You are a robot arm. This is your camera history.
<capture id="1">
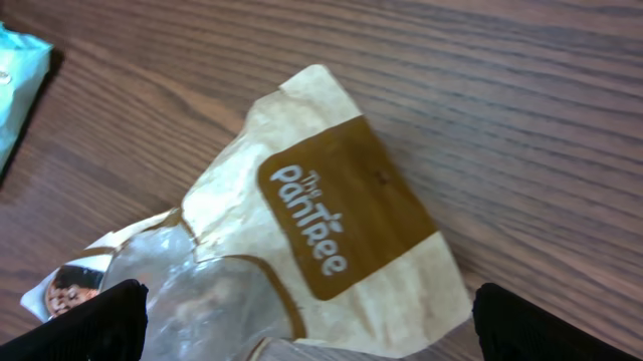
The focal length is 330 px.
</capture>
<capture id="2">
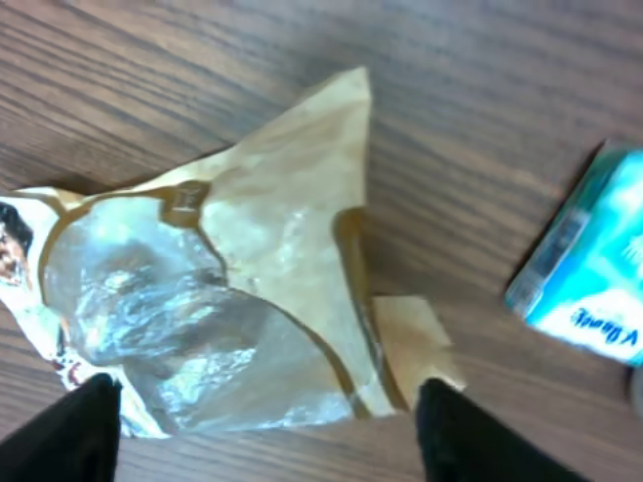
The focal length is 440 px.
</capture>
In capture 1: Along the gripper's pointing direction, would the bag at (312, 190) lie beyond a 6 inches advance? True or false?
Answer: False
